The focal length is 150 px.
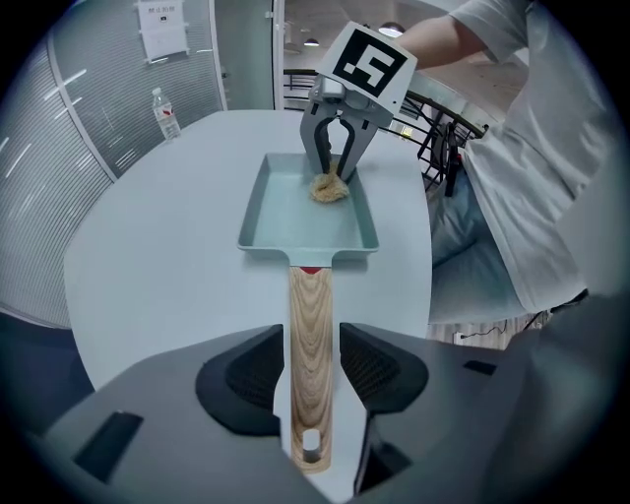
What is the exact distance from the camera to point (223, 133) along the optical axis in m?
0.35

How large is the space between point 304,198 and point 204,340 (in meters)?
0.24

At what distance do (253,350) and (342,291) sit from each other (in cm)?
12.9

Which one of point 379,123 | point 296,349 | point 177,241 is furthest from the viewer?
point 177,241

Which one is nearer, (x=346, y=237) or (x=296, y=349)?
(x=296, y=349)

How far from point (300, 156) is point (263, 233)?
0.16 meters

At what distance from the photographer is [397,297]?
172 millimetres

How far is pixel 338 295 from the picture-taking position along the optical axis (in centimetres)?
17.0

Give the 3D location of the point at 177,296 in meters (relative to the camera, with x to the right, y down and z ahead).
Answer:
(-0.175, 0.058, 0.147)

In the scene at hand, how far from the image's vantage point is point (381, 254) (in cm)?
19.9

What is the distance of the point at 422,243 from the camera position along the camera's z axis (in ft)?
0.71

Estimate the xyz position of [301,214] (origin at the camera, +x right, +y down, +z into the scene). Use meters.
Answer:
(-0.018, -0.057, 0.217)

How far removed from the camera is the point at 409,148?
37.8 cm

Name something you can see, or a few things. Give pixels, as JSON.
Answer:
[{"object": "bottle", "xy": [166, 113]}]

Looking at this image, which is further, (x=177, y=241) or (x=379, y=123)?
(x=177, y=241)

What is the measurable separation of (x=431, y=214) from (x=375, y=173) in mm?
219

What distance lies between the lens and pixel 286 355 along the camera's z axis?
142 mm

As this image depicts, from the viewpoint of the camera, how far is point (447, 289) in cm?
31.3
